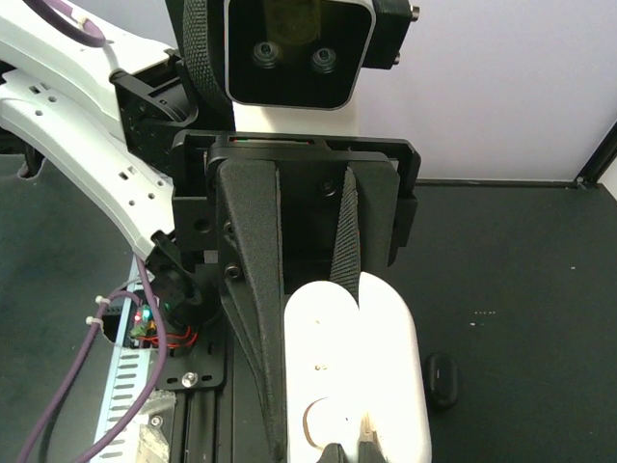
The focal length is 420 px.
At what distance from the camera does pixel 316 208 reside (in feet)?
0.542

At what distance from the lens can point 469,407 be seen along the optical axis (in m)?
0.464

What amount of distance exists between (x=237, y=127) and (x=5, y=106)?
0.310 m

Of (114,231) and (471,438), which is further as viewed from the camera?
(114,231)

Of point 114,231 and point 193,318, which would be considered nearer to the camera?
point 193,318

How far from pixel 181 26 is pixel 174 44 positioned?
1.462 ft

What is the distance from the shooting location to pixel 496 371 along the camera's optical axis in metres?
0.497

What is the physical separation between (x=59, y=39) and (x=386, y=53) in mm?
262

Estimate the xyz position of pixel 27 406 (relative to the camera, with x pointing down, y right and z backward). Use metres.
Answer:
(0.172, -0.275, -0.428)

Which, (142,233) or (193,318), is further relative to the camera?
(193,318)

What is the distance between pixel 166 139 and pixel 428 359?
0.380 metres

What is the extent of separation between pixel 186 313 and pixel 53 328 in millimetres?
165

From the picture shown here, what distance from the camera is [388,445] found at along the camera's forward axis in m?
0.104

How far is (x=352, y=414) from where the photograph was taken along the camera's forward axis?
0.110m

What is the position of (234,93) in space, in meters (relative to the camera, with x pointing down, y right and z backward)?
(-0.045, -0.024, -0.137)

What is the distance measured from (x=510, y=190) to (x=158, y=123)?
0.672m

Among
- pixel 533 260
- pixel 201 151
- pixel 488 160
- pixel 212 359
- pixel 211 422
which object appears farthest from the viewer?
pixel 488 160

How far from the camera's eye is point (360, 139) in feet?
0.579

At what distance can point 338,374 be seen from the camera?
118 mm

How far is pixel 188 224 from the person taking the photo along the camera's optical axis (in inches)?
6.74

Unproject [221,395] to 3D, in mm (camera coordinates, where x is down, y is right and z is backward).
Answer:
(175, -92, -450)

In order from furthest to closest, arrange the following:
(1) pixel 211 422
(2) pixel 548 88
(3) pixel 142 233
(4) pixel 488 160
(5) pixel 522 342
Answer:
(4) pixel 488 160 > (2) pixel 548 88 > (5) pixel 522 342 > (1) pixel 211 422 > (3) pixel 142 233

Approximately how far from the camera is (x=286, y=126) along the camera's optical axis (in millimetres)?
173
